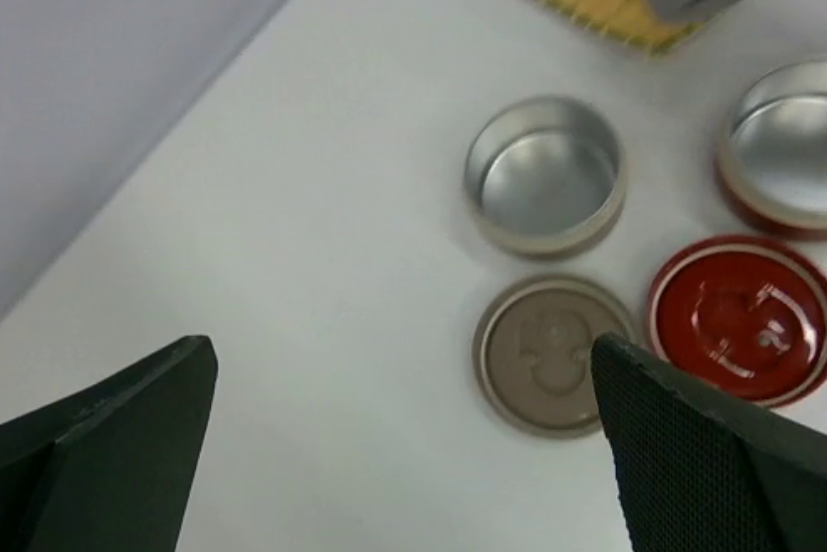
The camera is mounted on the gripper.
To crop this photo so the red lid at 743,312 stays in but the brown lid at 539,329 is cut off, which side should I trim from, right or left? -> Left
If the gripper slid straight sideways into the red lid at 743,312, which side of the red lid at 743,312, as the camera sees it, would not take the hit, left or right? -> Right
